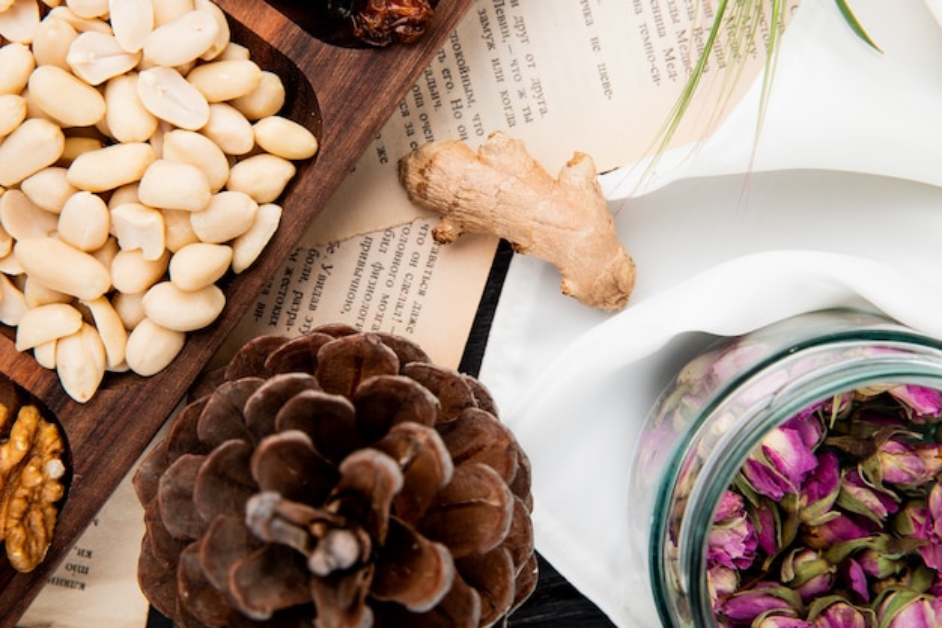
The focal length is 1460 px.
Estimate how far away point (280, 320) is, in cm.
36.0
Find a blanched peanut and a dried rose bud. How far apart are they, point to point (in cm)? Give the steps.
Blanched peanut: at (63, 267), depth ≈ 31.6 cm
Dried rose bud: at (732, 535), depth ≈ 31.0 cm
Difference across the image ≈ 15.5 cm
Depth difference = 31.6 − 31.0 = 0.6 cm
Straight-line distance = √(difference across the image² + depth difference²) = √(15.5² + 0.6²) = 15.5 cm
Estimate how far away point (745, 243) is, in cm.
35.1
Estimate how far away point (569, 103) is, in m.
0.361
